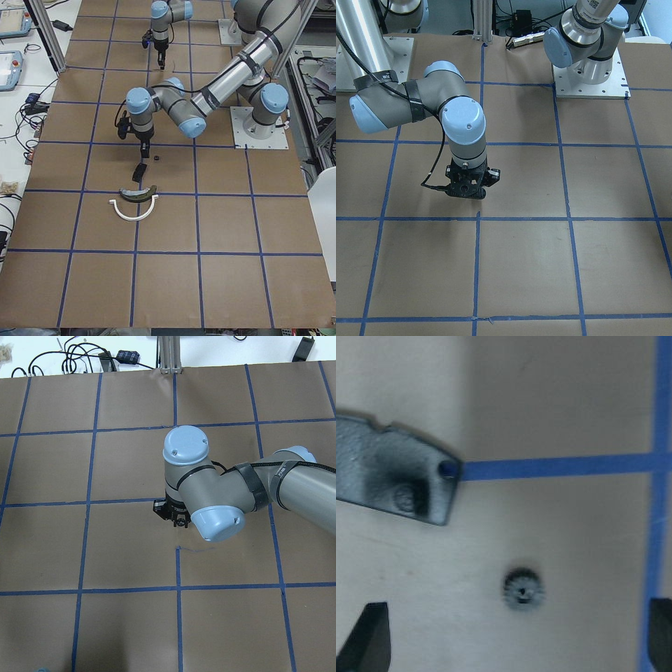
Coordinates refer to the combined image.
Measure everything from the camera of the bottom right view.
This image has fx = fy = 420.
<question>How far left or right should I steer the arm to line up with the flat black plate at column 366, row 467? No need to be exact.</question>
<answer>left by 69 mm</answer>
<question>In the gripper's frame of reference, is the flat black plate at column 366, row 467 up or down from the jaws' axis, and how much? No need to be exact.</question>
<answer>up by 47 mm</answer>
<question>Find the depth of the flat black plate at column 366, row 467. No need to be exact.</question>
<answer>approximately 205 mm</answer>
